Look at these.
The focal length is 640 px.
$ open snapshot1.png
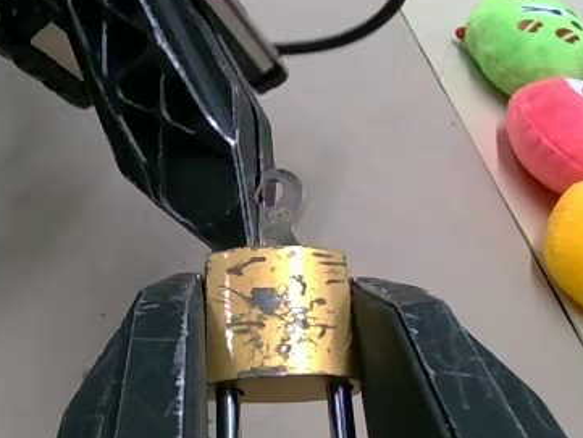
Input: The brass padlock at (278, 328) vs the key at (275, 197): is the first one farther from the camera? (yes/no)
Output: No
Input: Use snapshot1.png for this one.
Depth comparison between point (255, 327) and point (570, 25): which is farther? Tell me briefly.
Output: It would be point (570, 25).
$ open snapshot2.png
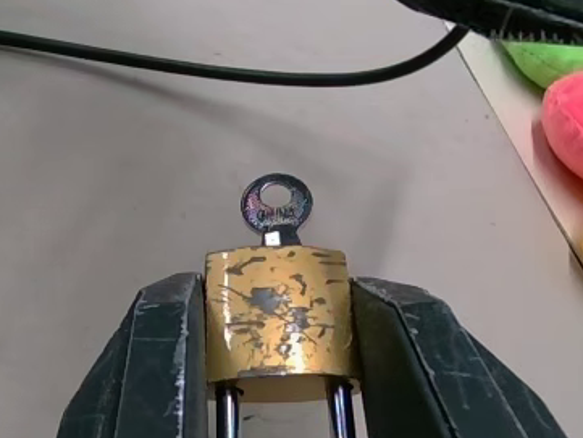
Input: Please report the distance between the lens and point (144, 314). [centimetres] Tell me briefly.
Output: Its depth is about 8.3 cm.
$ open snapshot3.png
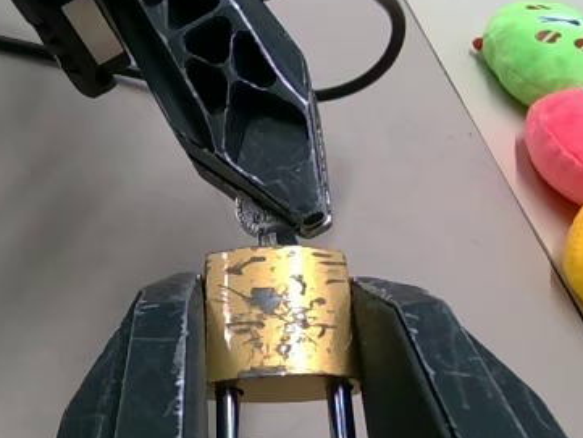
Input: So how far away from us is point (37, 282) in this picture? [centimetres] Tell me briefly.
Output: I'd say 19.6 cm.
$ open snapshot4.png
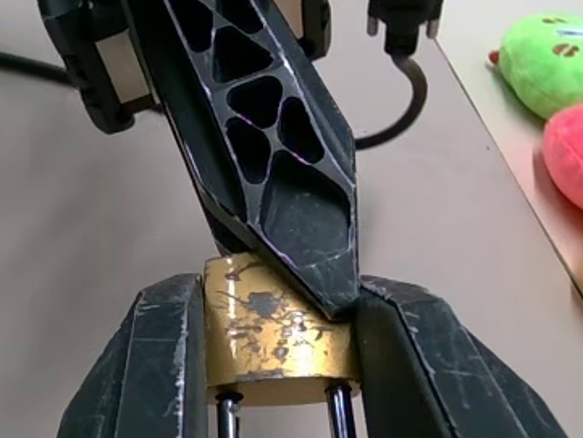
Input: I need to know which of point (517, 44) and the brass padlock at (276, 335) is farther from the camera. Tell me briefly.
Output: Point (517, 44) is the more distant one.
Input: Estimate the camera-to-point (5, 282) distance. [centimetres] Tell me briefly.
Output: Looks like 19.3 cm.
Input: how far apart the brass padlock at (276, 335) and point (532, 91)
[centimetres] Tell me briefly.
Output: They're about 35.3 cm apart.
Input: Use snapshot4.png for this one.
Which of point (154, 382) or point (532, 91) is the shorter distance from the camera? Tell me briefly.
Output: Point (154, 382), by the look of it.
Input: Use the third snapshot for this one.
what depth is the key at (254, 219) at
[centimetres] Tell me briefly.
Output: Depth: 12.5 cm.
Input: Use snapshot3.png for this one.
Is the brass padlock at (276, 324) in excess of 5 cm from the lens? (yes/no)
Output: Yes
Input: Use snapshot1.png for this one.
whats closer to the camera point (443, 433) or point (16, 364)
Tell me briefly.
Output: It's point (443, 433).
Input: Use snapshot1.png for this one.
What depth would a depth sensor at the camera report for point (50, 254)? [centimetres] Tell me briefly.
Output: That's 20.2 cm.
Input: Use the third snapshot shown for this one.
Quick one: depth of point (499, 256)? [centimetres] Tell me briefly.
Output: It's roughly 30.8 cm from the lens.
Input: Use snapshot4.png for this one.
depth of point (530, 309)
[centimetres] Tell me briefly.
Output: Point (530, 309) sits about 29.1 cm away.
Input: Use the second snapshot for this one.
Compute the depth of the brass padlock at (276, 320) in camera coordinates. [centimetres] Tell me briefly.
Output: That's 9.7 cm.
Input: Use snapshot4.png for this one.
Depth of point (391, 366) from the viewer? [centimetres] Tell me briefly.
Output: Point (391, 366) sits about 8.0 cm away.
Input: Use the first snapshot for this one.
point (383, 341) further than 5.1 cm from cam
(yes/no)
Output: Yes
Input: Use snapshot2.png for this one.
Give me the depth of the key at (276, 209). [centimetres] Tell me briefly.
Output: Somewhere near 11.7 cm.
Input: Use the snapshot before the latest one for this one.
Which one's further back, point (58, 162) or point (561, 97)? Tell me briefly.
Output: Point (561, 97) is the more distant one.
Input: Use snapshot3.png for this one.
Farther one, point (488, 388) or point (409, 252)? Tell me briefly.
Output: Point (409, 252) is the more distant one.
